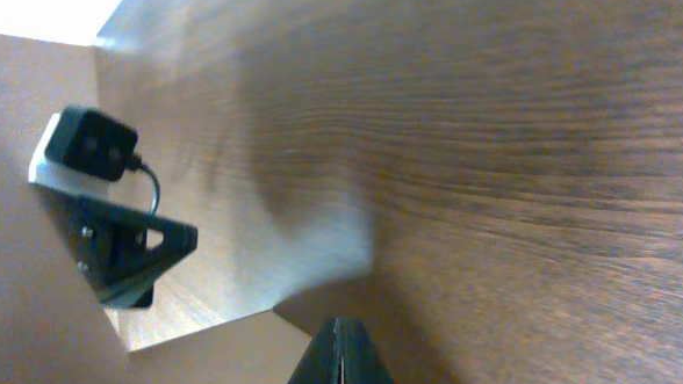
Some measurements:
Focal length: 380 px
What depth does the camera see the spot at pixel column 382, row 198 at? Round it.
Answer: 19 cm
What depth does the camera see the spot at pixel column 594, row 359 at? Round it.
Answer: 12 cm
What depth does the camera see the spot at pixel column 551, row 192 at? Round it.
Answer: 13 cm
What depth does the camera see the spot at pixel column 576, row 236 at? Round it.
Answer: 12 cm
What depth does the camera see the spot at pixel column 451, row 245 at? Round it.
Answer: 16 cm
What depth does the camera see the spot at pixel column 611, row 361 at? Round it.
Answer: 12 cm
